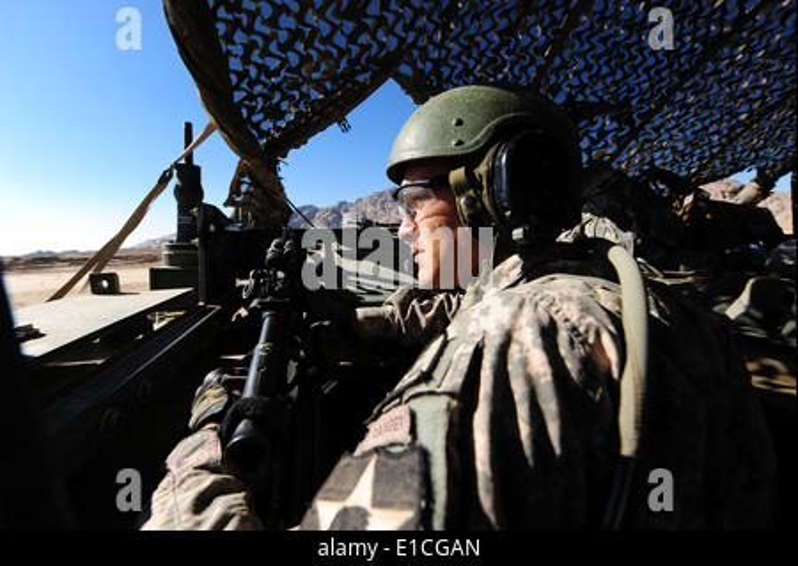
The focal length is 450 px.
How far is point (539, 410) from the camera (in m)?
0.45
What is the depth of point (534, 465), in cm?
43.2
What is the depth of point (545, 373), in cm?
46.1
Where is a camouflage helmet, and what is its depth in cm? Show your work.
Location: (490, 157)
Opposite edges: (412, 116), (580, 196)
Span in pixels = √((580 - 412)² + (196 - 116)²) = 186 px
Actual span ≈ 31.8 cm
Distance from the camera = focal length × actual span / span in pixels = 450 × 31.8 / 186 = 76.9 cm
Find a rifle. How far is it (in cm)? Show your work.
Location: (265, 371)
Opposite edges: (250, 485), (284, 229)
Span in pixels = √((284 - 250)² + (485 - 229)²) = 258 px
Actual span ≈ 46.4 cm
Distance from the camera = focal length × actual span / span in pixels = 450 × 46.4 / 258 = 80.9 cm
